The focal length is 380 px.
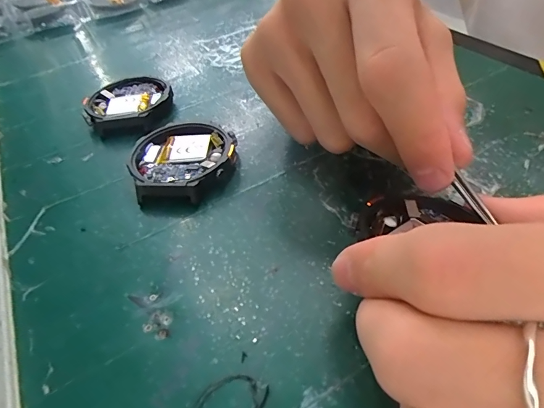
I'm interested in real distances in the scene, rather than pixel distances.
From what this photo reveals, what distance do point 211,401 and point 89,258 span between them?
0.257 ft

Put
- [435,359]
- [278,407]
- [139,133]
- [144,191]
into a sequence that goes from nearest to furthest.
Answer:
[435,359], [278,407], [144,191], [139,133]

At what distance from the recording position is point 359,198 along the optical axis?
15.8 centimetres

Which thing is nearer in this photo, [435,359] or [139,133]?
[435,359]

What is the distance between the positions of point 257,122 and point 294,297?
0.364 feet

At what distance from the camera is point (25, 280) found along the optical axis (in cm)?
14.6

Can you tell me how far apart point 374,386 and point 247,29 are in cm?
28.6

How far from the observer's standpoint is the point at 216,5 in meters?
0.368

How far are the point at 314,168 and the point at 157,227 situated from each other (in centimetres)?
7.4

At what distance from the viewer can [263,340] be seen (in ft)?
0.392

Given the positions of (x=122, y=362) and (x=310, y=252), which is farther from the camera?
(x=310, y=252)

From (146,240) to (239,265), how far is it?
1.66 inches

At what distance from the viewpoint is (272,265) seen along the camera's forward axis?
5.47 inches

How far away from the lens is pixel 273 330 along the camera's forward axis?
0.121 m

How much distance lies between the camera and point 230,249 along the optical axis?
5.79 inches

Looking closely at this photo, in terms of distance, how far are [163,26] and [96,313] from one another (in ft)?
0.938

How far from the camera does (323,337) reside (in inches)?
4.65

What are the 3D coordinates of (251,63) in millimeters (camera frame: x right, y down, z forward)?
(-8, -59, 160)

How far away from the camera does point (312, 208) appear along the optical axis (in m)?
0.157

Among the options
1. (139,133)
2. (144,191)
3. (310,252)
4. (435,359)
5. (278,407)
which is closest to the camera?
(435,359)

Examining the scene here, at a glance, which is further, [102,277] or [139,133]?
[139,133]

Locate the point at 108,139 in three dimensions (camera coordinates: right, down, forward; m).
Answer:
(-0.089, -0.035, 0.209)

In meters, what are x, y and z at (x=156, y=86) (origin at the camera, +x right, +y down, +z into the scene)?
(-0.071, -0.072, 0.234)
